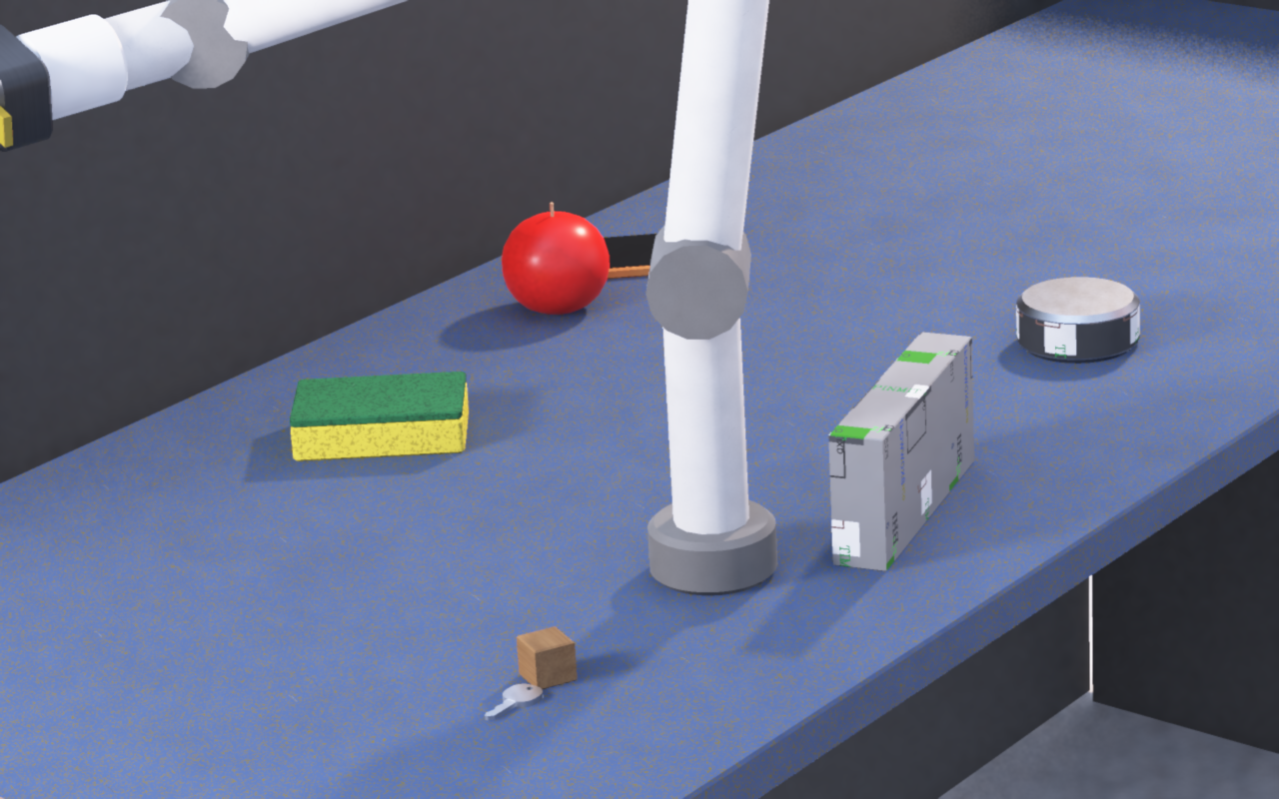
Measured from the camera, the sponge near (380, 416) is 2.42m away.
The vector from the point at (778, 36) to the box near (901, 450) has a length of 0.91m.
The camera is separated from the point at (758, 263) by 2.75m.
From the lens, the point at (649, 385) is about 2.53m away.
The z-distance from the camera to the cube near (547, 657) is 2.09m.
The distance separating the can near (1078, 320) and the sponge near (380, 416) is roughly 0.48m.
The box near (901, 450) appears at a camera distance of 2.23m.
